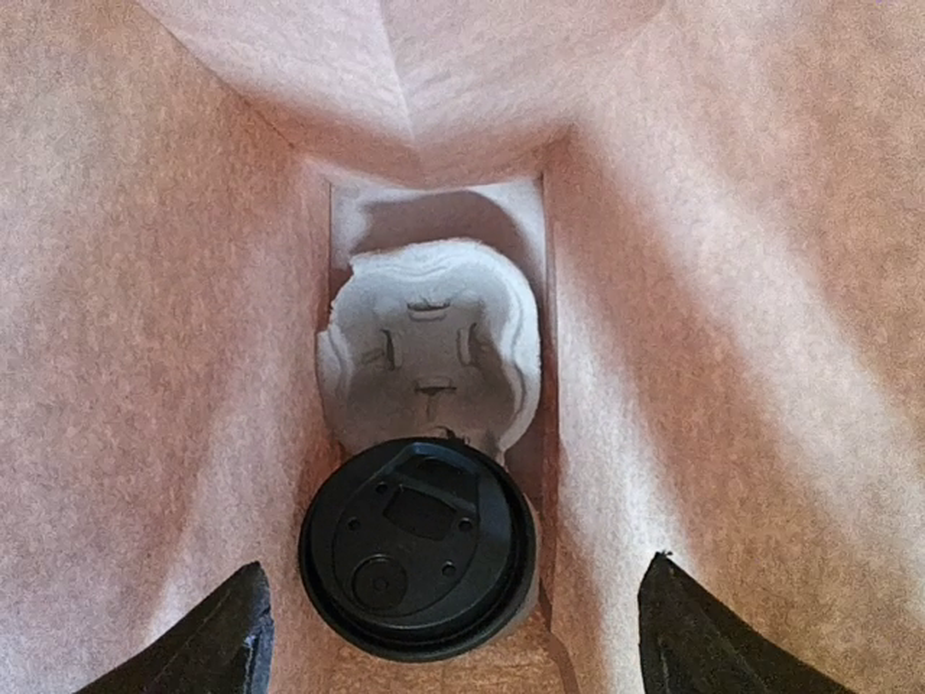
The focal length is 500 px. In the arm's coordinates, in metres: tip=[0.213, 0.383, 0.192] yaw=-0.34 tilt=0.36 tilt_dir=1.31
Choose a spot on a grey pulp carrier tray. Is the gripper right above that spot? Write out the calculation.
Grey pulp carrier tray: at (434, 360)
Spot straight below the gripper: (459, 471)
Gap right in the image ≈ -0.013 m
Gap up in the image ≈ 0.029 m
Image right, in the arm's axes = (cos(yaw), sin(yaw)) = (cos(-0.34), sin(-0.34)) = (0.943, -0.333)
Image up, in the arm's axes = (-sin(yaw), cos(yaw)) = (0.333, 0.943)
Move = gap right × image right + gap up × image up = -0.013 × (0.943, -0.333) + 0.029 × (0.333, 0.943) = (-0.003, 0.032) m
Target = tip + move = (0.213, 0.383) + (-0.003, 0.032) = (0.210, 0.415) m
Length of the move = √((-0.003)² + 0.032²) = 0.032 m
Lined up (within 0.02 m)? 0.032 ≥ 0.02, so no
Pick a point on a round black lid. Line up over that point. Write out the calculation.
Round black lid: at (418, 545)
Spot straight below the gripper: (459, 471)
Gap right in the image ≈ -0.014 m
Gap up in the image ≈ -0.022 m
Image right, in the arm's axes = (cos(yaw), sin(yaw)) = (cos(-0.34), sin(-0.34)) = (0.943, -0.333)
Image up, in the arm's axes = (-sin(yaw), cos(yaw)) = (0.333, 0.943)
Move = gap right × image right + gap up × image up = -0.014 × (0.943, -0.333) + (-0.022) × (0.333, 0.943) = (-0.021, -0.016) m
Target = tip + move = (0.213, 0.383) + (-0.021, -0.016) = (0.192, 0.367) m
Length of the move = √((-0.021)² + (-0.016)²) = 0.026 m
Lined up before the move (within 0.02 m)? 0.026 ≥ 0.02, so no
